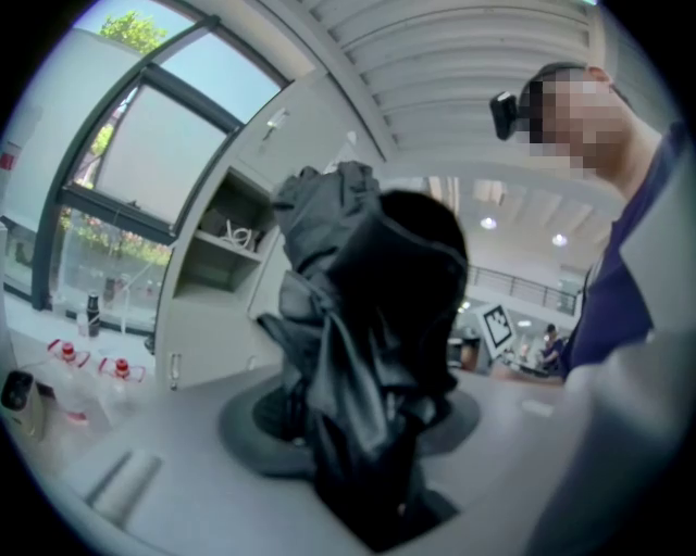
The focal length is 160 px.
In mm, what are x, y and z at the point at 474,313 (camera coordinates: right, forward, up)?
(163, 180, -46)

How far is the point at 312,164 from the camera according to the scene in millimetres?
564

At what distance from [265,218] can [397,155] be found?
5.575ft

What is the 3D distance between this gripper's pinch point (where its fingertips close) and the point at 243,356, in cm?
63.9

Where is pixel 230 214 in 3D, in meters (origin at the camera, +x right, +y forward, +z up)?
(-0.563, 0.651, 0.300)

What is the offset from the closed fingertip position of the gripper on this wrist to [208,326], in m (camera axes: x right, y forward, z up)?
(-0.453, 0.306, -0.102)

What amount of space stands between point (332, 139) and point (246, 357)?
3.207 feet

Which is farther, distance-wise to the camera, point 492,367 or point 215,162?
point 215,162

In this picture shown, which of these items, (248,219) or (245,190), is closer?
(245,190)

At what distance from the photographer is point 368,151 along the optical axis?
141.3cm

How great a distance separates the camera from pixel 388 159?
5.251ft

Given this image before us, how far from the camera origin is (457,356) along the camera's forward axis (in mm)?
181

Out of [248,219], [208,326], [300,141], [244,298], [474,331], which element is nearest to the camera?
[474,331]

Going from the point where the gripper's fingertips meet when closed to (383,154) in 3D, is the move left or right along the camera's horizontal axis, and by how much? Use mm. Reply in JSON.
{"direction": "right", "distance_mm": 376}

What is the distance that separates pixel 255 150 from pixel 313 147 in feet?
0.80

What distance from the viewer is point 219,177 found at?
13.66 inches

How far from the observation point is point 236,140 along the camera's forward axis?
1.117 ft

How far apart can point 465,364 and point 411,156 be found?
78.75 inches

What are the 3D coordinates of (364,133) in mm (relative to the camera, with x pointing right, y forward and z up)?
(158, 1297, 1423)

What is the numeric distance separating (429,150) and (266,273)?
193.0cm

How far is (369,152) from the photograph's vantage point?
4.690 ft

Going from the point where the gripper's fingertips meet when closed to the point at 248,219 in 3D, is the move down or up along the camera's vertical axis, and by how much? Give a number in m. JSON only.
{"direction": "up", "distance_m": 0.344}

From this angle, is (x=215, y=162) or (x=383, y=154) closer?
(x=215, y=162)

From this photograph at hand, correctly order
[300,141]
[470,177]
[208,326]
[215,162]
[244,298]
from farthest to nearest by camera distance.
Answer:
[470,177] > [244,298] > [300,141] > [208,326] > [215,162]

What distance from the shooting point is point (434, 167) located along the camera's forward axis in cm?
137.8

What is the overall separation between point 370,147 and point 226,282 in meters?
1.75

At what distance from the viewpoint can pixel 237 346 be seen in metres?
0.51
